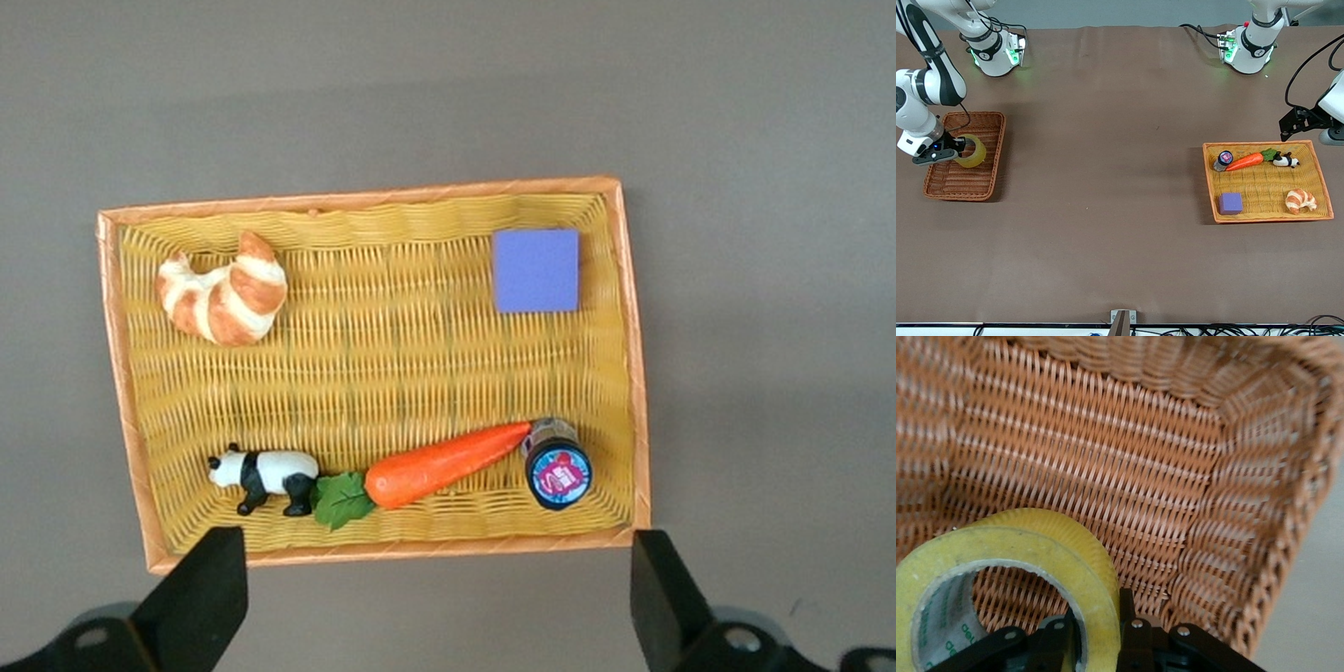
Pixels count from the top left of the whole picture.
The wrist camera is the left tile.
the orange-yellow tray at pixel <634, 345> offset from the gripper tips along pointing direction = 324 millimetres.
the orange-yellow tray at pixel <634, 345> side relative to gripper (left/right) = Right.
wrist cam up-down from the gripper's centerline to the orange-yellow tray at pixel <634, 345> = 15 millimetres up.
